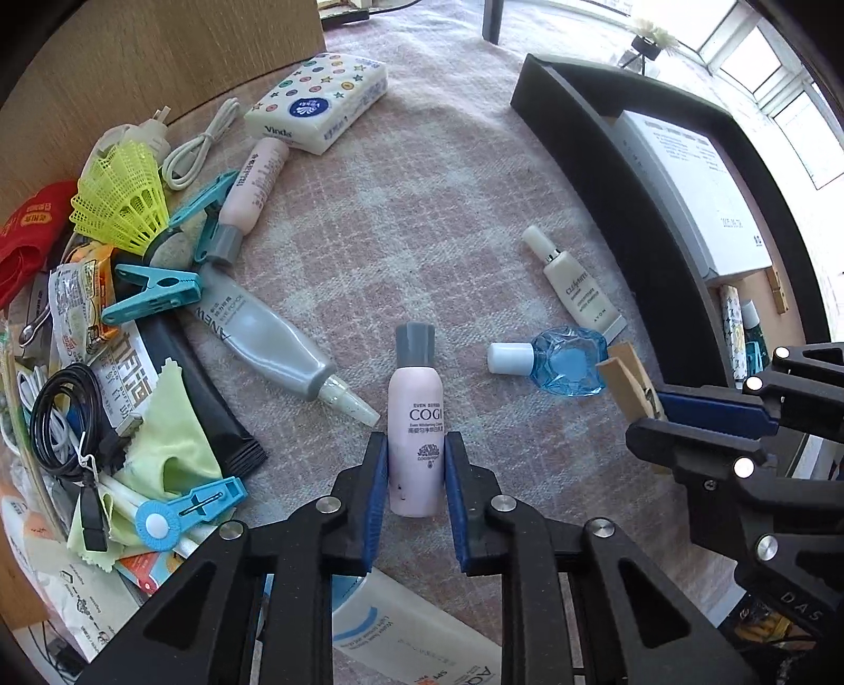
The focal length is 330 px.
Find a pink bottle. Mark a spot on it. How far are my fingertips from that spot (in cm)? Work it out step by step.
Where the fingertips would meet: at (418, 440), depth ≈ 13.1 cm
Pink bottle: at (414, 395), depth ≈ 11.7 cm
Ahead = object depth - fingertip depth = 11.7 - 13.1 = -1.4 cm
Right of the fingertips ≈ -0.1 cm
Down from the fingertips ≈ -2.0 cm
Total distance = √(ahead² + right² + down²) = √((-1.4)² + (-0.1)² + (-2.0)²) = 2.4 cm
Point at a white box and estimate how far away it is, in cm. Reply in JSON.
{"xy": [329, 89], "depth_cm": 13.1}
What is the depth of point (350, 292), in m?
0.140
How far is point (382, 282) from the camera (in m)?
0.142
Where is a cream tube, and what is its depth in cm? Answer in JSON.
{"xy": [573, 284], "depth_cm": 14.2}
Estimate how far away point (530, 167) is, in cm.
15.8
